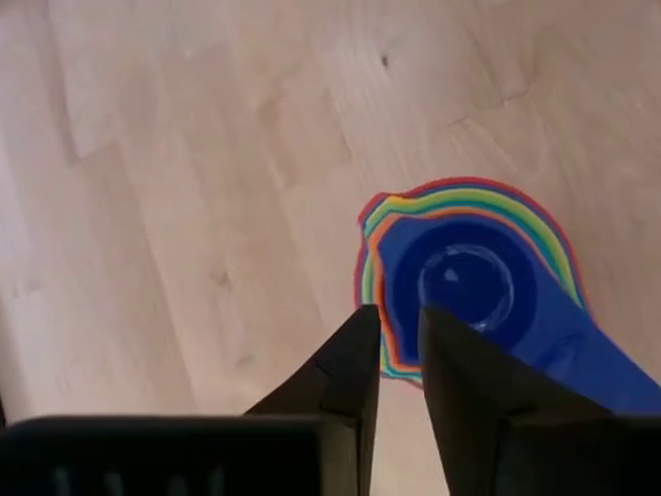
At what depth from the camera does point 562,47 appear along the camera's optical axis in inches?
8.02

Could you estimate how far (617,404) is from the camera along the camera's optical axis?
14.2cm

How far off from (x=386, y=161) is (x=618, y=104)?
0.111 m

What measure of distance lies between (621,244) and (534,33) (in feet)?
0.355

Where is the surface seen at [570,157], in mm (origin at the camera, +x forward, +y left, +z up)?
(201, -113, 42)

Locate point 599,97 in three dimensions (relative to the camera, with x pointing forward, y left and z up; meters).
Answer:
(0.197, -0.125, 0.070)

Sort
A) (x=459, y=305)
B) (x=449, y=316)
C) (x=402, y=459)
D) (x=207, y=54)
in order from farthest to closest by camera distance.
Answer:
1. (x=207, y=54)
2. (x=402, y=459)
3. (x=459, y=305)
4. (x=449, y=316)

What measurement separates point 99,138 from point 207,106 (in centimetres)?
8.2

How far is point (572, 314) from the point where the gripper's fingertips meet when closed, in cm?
7.6

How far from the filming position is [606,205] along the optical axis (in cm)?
19.5

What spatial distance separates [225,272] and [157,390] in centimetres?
8.7

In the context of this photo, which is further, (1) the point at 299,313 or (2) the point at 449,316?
(1) the point at 299,313

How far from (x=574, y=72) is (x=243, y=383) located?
0.777 feet

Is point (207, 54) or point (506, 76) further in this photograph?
point (207, 54)

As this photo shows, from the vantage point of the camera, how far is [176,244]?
0.909 ft

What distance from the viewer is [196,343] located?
270mm

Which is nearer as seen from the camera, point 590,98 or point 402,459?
point 590,98

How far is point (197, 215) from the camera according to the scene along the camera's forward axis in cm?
27.3

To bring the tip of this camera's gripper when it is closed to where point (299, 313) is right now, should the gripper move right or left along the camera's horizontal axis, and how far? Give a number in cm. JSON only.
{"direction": "left", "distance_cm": 3.4}

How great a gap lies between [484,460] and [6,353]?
1.186 ft

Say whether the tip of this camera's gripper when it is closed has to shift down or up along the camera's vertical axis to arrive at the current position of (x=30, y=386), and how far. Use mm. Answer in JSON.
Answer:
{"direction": "down", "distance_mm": 74}

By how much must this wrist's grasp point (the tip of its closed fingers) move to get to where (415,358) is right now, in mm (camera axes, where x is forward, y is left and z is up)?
(49, -13, -19)

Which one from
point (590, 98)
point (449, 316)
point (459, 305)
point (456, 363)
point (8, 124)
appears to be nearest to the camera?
point (456, 363)

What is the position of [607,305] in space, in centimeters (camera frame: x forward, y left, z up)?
(19.3, -12.6, -2.6)

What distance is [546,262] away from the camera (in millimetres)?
152

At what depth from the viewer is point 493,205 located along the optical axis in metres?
0.158

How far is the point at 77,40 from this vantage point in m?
0.309
